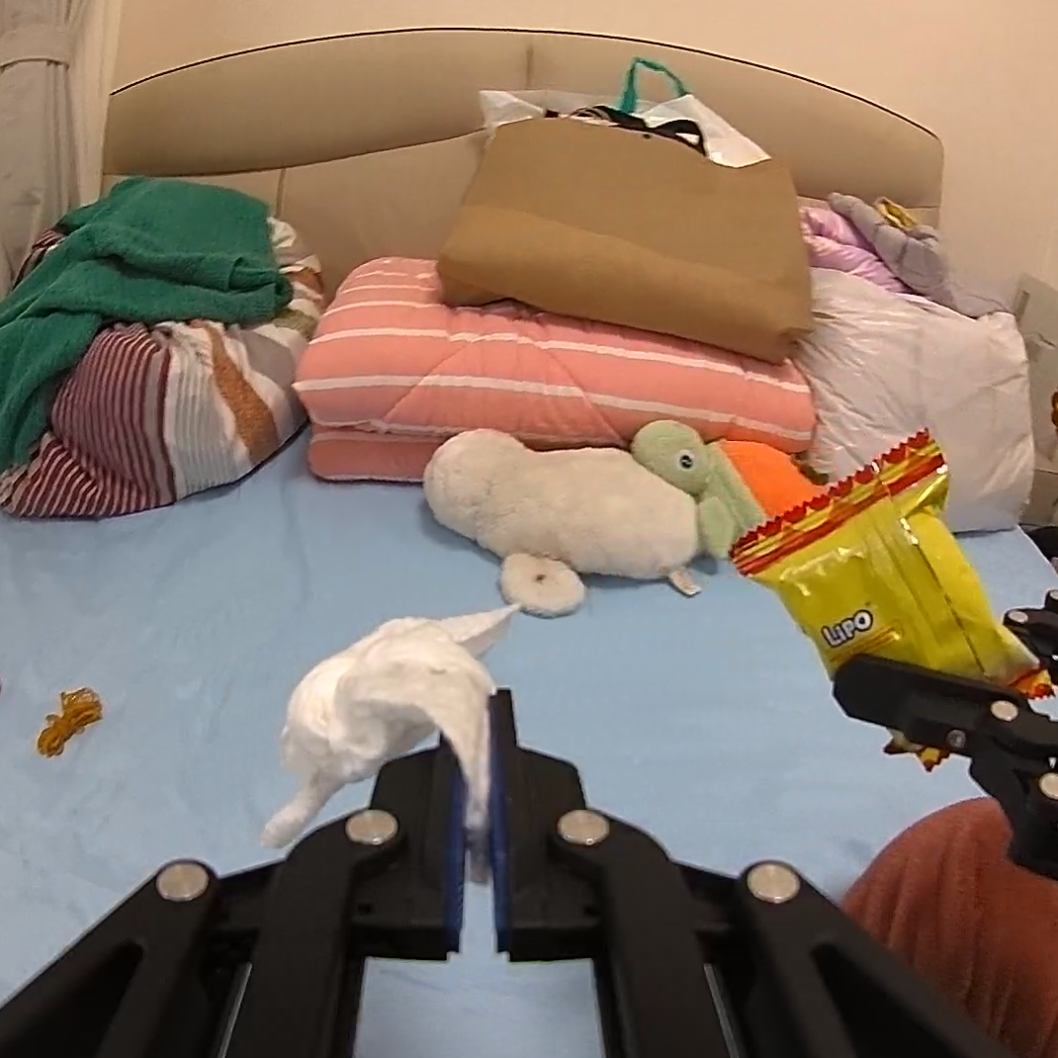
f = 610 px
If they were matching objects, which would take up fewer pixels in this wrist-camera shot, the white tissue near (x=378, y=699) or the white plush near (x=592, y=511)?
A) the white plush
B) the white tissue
A
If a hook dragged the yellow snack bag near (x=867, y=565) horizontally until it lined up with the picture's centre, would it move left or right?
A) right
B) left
B
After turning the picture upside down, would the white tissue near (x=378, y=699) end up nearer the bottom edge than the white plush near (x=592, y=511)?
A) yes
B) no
B
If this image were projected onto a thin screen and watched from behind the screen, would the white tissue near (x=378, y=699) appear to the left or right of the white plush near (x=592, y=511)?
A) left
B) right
B
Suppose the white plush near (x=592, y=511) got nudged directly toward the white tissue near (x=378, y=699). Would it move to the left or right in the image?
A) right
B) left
B
